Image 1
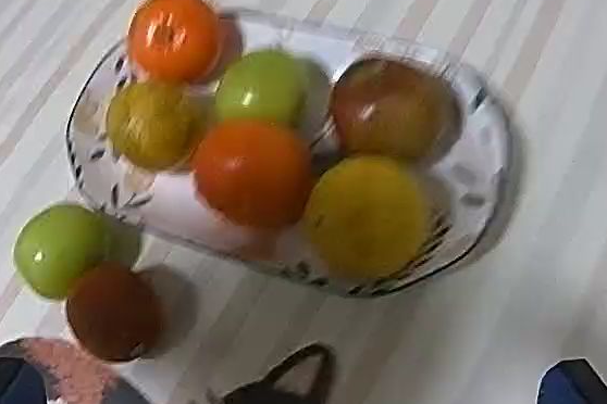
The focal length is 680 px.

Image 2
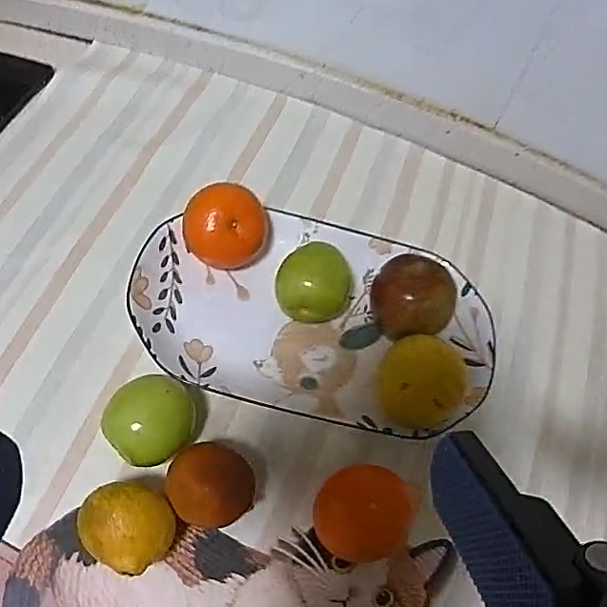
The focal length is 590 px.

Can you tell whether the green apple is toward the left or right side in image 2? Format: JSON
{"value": "left"}

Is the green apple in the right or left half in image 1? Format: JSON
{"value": "left"}

